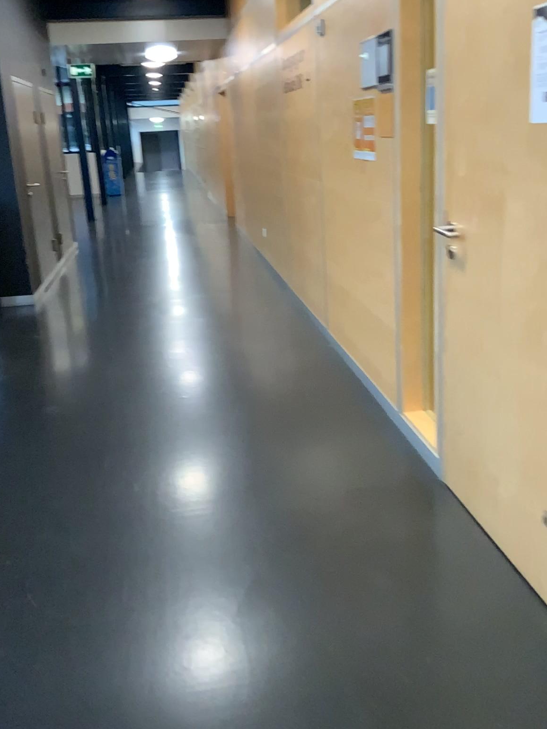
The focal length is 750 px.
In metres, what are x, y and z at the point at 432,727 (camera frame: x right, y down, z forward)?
(0.38, 0.88, 1.86)

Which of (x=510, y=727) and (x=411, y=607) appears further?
(x=411, y=607)

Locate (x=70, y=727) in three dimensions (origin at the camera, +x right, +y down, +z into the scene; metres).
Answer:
(-0.50, 0.90, 1.93)

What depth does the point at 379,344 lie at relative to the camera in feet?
12.4

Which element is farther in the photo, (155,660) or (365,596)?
(365,596)

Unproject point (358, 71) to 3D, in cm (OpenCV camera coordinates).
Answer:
(42, -144, 363)

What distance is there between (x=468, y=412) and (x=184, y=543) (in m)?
1.12

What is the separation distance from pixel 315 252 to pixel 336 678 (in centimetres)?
332

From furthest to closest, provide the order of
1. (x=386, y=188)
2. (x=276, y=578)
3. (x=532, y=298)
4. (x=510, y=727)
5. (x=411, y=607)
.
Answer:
(x=386, y=188) → (x=276, y=578) → (x=411, y=607) → (x=532, y=298) → (x=510, y=727)

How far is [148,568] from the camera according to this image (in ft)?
8.51

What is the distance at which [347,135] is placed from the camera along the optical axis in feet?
13.0

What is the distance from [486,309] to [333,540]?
0.97m

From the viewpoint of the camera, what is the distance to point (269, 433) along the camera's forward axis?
11.9 feet

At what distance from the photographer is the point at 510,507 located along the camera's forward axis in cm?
244

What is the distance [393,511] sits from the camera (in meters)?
2.88

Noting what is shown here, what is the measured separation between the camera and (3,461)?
3.48m

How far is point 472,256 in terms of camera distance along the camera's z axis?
2549 millimetres

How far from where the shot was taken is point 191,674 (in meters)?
2.09

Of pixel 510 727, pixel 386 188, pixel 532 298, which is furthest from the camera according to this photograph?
pixel 386 188

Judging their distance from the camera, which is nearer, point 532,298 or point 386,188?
point 532,298

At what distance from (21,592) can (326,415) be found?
1.76m

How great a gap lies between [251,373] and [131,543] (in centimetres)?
186

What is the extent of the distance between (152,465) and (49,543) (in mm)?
672
